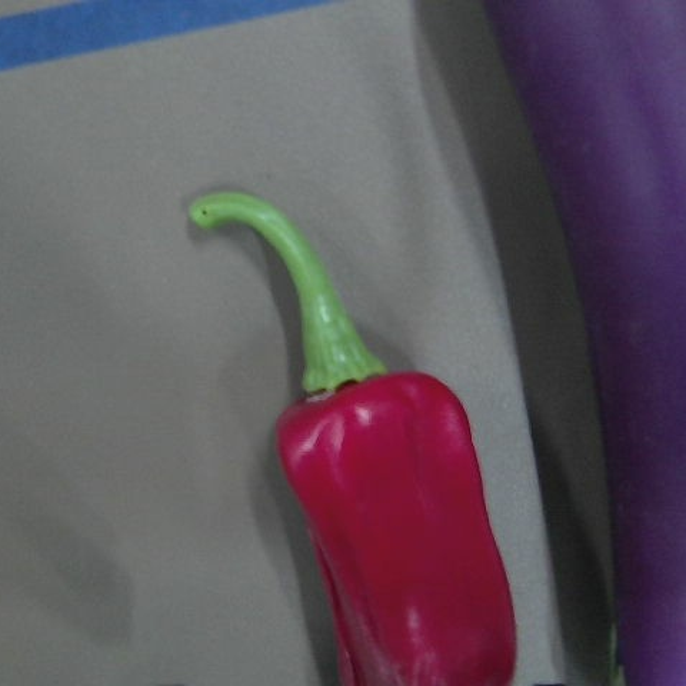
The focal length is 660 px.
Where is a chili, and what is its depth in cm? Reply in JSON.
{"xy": [403, 543], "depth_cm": 13.8}
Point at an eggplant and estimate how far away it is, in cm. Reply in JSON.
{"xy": [668, 287], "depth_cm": 12.5}
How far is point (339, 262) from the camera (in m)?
0.152
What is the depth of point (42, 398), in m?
0.154
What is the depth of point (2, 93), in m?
0.139
